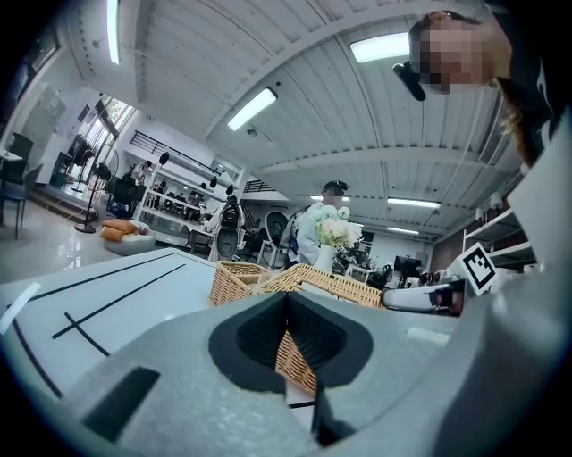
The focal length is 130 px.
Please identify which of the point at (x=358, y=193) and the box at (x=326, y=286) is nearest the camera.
The box at (x=326, y=286)
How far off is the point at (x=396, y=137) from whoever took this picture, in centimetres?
~155.2 centimetres
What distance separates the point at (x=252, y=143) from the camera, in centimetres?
~294.4 centimetres
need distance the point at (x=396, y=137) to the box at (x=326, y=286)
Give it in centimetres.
~258.7 centimetres
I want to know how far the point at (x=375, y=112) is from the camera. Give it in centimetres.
~134.2 centimetres
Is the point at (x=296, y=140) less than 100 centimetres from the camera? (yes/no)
No
